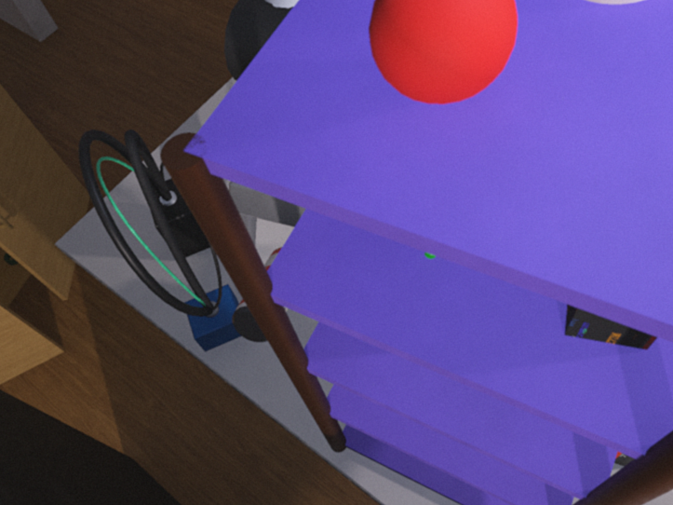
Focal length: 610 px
Of point <308, 430> and point <486, 212>, the one with the larger depth is point <308, 430>.
Of point <666, 46> and point <244, 6>, the one with the larger depth is point <244, 6>.
In camera coordinates, point <590, 196> has a depth of nine inches.
